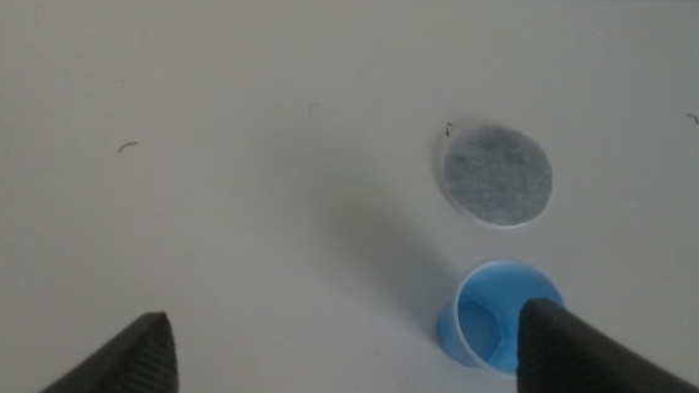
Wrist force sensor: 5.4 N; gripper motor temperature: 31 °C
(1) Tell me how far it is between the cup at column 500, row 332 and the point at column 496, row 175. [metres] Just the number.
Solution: 0.129
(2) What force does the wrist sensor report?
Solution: The wrist force sensor reports 5.4 N.
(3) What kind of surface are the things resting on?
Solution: They are on a plain, pale surface with a few small dark marks or bits on it.
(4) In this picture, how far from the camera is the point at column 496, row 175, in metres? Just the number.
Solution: 0.463
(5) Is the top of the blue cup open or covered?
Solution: Open
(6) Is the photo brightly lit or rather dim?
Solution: Rather dim
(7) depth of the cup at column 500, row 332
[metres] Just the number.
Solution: 0.405
